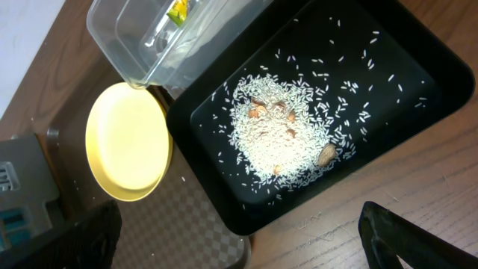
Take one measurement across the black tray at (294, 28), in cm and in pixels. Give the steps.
True span: about 27.8 cm
Edges: (188, 162), (419, 23)
Span in pixels = sqrt((419 - 188)^2 + (162 - 23)^2) = 270 px
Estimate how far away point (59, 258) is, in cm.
6.4
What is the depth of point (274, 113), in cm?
29.5
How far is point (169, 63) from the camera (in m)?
0.260
